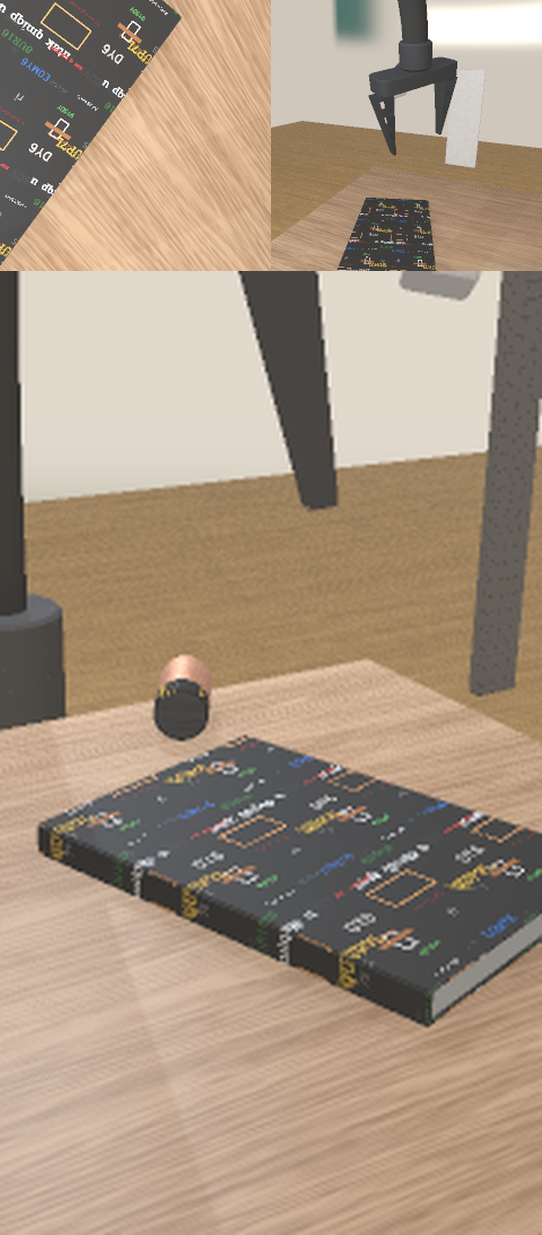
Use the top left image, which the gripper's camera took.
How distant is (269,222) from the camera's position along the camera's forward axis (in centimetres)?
36.7

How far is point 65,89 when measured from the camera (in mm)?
256

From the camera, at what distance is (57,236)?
306mm

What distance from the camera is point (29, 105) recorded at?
25.2 cm
